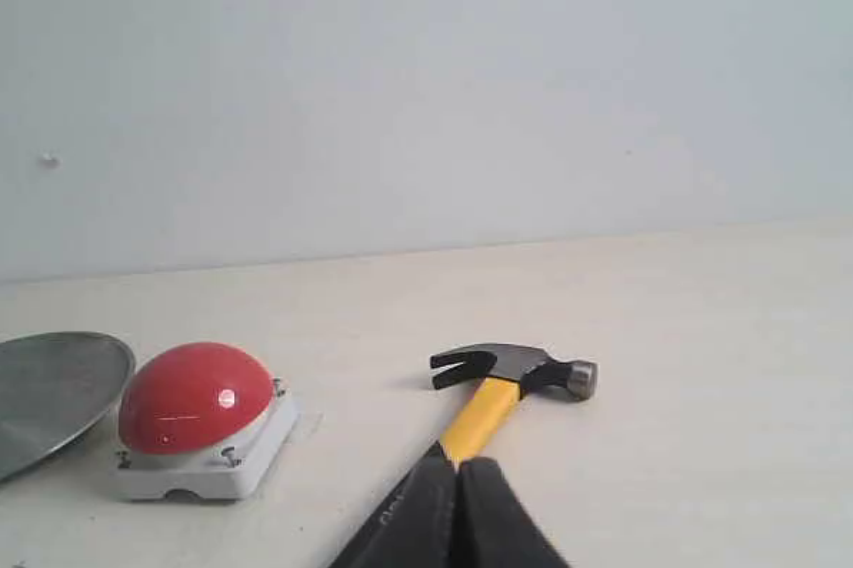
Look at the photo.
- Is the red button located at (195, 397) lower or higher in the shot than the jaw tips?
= higher
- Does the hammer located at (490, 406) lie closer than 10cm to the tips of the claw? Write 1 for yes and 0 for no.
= 0
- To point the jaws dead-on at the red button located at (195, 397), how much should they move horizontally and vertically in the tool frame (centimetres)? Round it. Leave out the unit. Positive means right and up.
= -15, -11
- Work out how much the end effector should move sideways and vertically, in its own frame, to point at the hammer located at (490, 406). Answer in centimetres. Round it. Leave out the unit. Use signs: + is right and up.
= 3, -13
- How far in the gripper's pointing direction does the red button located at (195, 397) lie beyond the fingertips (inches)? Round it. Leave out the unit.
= 11
